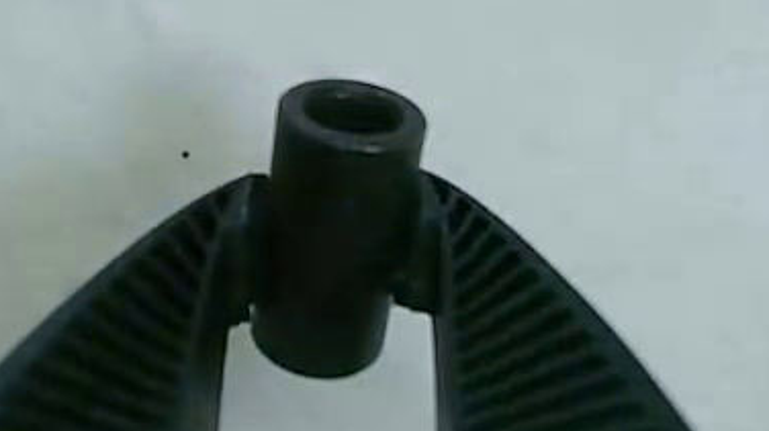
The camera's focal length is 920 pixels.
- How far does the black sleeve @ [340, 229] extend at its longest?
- My estimate is 4.1 cm.
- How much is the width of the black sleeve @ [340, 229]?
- Somewhere near 2.3 cm.
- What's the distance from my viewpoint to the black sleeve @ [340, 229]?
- It's about 11.7 cm away.
